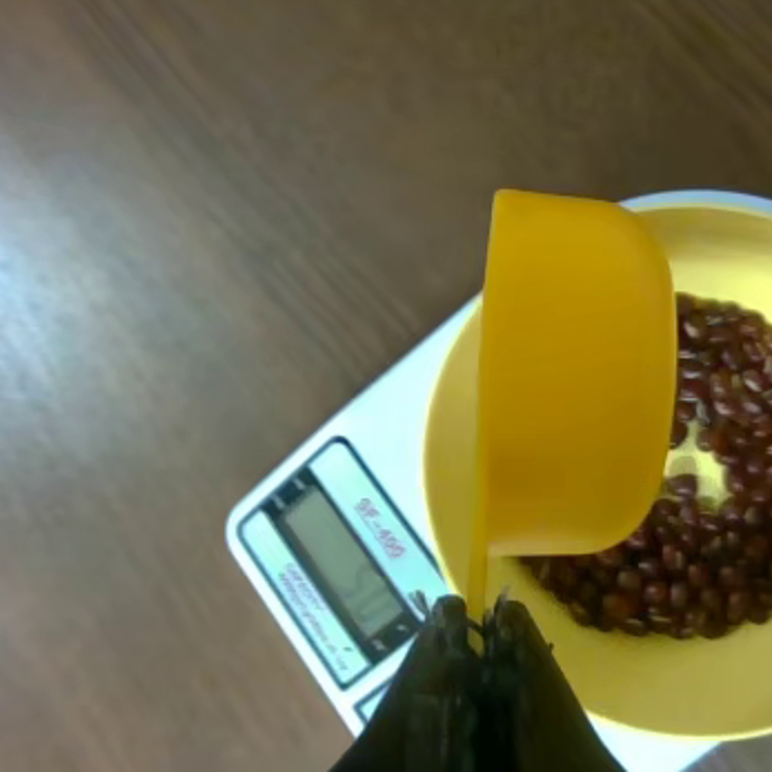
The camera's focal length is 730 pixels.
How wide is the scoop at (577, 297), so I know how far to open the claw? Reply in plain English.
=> The real width of the scoop at (577, 297) is roughly 2.8 cm.
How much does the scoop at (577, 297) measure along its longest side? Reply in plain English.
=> In the real world, the longest dimension of the scoop at (577, 297) is about 5.5 cm.
